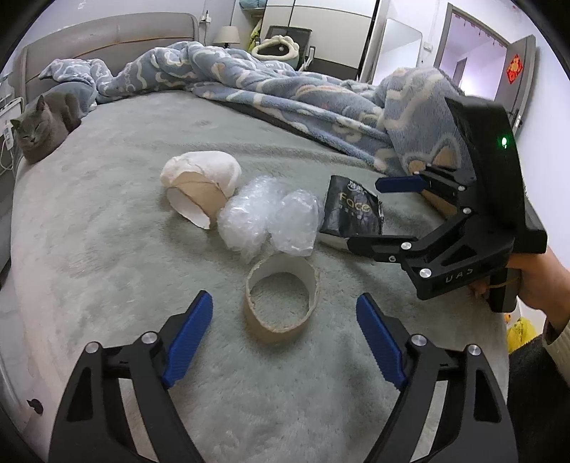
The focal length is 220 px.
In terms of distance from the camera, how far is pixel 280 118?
0.37 metres

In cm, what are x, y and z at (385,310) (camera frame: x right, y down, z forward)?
(7.2, 5.3, 13.7)

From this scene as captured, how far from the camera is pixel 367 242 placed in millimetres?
147

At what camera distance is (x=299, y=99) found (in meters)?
0.37

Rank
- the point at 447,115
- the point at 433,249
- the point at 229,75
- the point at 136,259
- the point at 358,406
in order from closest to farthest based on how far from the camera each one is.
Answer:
1. the point at 358,406
2. the point at 433,249
3. the point at 136,259
4. the point at 447,115
5. the point at 229,75

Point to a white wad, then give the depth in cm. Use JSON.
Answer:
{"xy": [203, 182], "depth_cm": 13.4}

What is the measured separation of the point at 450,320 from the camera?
0.13 meters

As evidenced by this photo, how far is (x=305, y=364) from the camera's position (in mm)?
106

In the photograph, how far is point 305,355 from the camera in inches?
4.32

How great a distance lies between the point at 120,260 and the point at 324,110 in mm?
359

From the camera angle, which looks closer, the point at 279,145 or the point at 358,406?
the point at 358,406

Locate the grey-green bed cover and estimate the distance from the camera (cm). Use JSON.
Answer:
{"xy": [107, 249], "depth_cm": 13.3}

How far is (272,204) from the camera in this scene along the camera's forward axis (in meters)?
0.15

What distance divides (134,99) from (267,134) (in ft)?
2.02

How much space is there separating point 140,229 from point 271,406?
0.16 meters

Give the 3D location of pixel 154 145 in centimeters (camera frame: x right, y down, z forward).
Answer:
(-18.8, -13.3, 26.0)

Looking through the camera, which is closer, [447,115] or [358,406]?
[358,406]

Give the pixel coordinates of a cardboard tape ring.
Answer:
(281, 303)

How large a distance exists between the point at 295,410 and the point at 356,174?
27.1cm

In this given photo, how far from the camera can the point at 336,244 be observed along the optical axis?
167 millimetres
